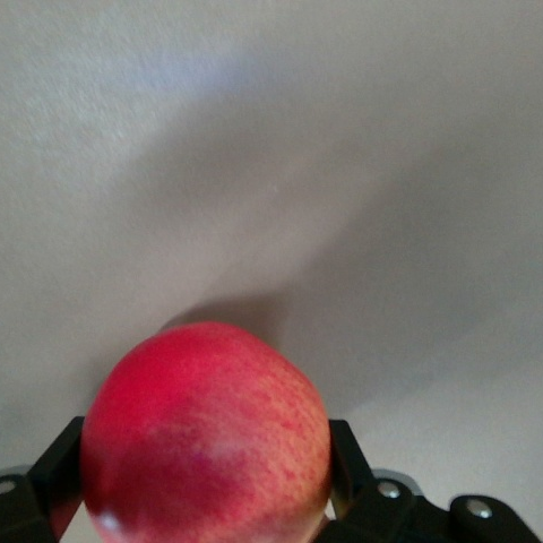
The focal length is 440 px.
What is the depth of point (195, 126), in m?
0.148
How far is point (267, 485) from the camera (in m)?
0.113
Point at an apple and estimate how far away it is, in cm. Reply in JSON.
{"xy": [206, 434], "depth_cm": 11.4}
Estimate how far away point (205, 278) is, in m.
0.163
